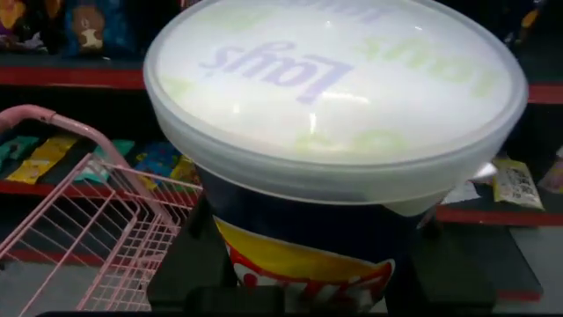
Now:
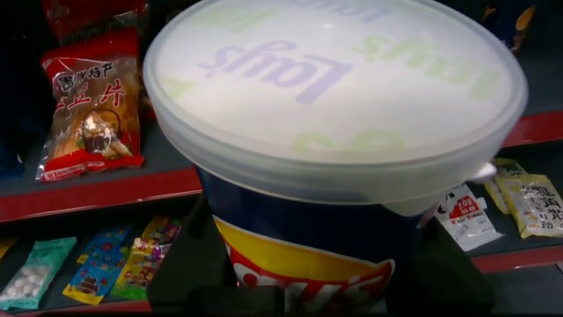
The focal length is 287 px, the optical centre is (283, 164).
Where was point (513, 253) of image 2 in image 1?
[486, 212]
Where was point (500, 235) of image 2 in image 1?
[478, 196]
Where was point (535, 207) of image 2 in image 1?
[511, 182]
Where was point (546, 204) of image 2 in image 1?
[520, 182]
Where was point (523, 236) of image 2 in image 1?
[497, 200]
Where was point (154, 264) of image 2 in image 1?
hidden
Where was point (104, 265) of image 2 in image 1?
[161, 165]
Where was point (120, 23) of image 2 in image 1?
out of view
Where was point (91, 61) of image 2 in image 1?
out of view
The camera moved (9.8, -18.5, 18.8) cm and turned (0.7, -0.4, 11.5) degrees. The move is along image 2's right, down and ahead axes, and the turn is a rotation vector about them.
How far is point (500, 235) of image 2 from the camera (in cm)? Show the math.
Same point in image 1: (478, 196)
Lens distortion: small
Without the rotation = (478, 196) rotated by (-0.7, 0.4, -11.5) degrees = (484, 160)
Disparity in y = 160 - 235 = -75 px
Pixels from centre = 160 - 164 = -4 px
Depth = (focal length · move down - pixels from centre · move ahead) / disparity = (287 · (-18.5) - (-4) · 18.8) / (-75) = (-5309.5 - (-75.2)) / (-75) = -5234.3 / (-75) = 69.8 cm
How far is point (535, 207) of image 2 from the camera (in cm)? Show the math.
Same point in image 1: (511, 182)
Lens distortion: small
Without the rotation = (511, 182) rotated by (-0.7, 0.4, -11.5) degrees = (514, 139)
Disparity in y = 139 - 207 = -68 px
Pixels from centre = 139 - 164 = -25 px
Depth = (focal length · move down - pixels from centre · move ahead) / disparity = (287 · (-18.5) - (-25) · 18.8) / (-68) = (-5309.5 - (-470)) / (-68) = -4839.5 / (-68) = 71.2 cm
